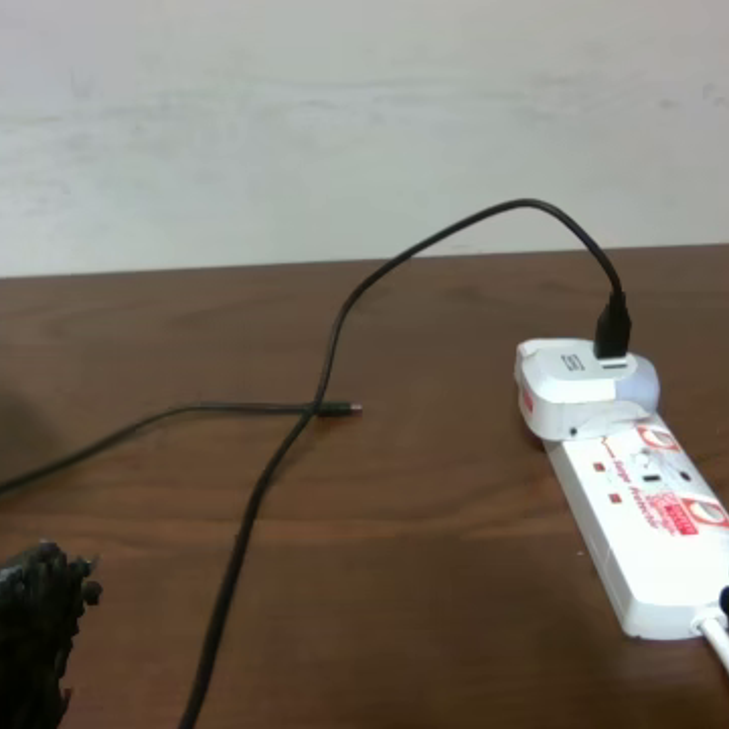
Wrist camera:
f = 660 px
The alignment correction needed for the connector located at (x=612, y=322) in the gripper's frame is 11.5 centimeters right and 5.3 centimeters down.
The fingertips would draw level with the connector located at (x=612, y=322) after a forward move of 25.0 centimeters.
